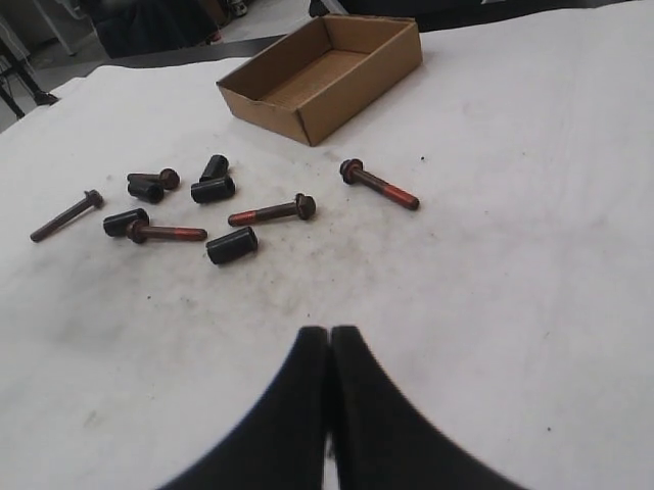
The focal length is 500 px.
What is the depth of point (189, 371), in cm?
30.2
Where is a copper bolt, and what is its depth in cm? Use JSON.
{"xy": [167, 178], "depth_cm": 45.6}
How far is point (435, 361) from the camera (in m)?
0.258
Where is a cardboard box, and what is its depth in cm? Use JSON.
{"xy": [323, 71], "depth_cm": 55.1}
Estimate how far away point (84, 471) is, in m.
0.273
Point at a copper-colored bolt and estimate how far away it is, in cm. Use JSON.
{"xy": [139, 232], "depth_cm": 41.4}
